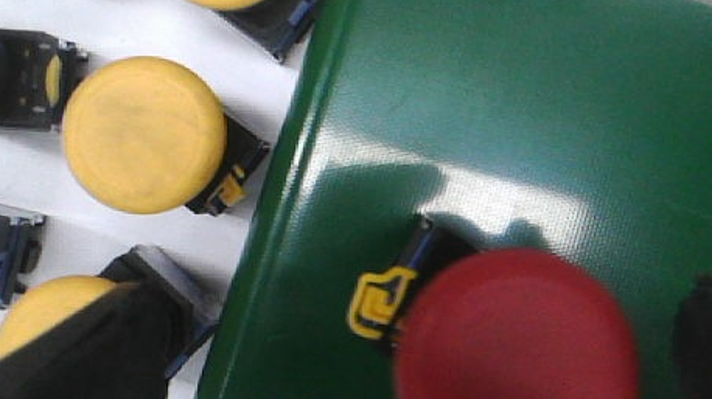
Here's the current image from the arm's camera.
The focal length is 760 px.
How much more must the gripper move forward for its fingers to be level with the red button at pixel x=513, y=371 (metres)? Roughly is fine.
~0.02 metres
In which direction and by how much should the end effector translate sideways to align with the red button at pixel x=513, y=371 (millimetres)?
right by 16 millimetres
